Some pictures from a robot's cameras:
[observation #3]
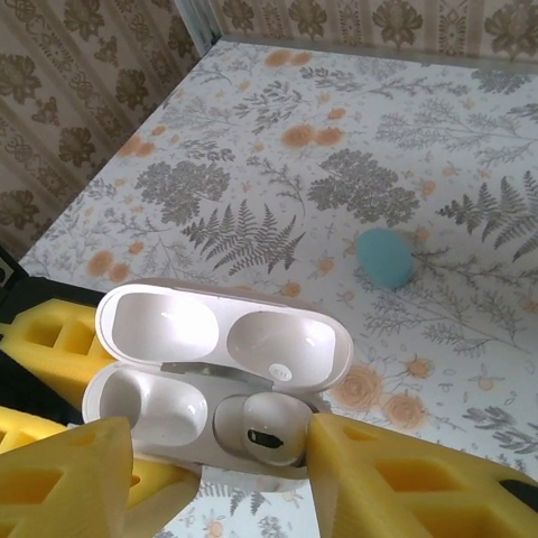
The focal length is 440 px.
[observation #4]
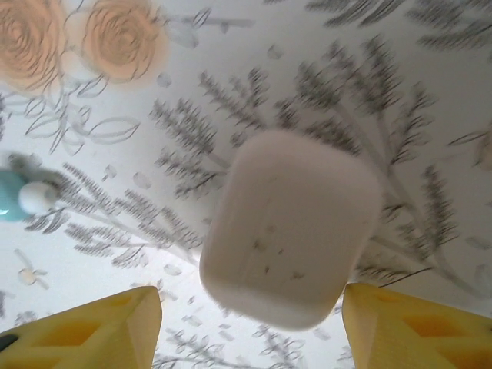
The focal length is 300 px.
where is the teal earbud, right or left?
left
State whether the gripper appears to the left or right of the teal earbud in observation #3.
left
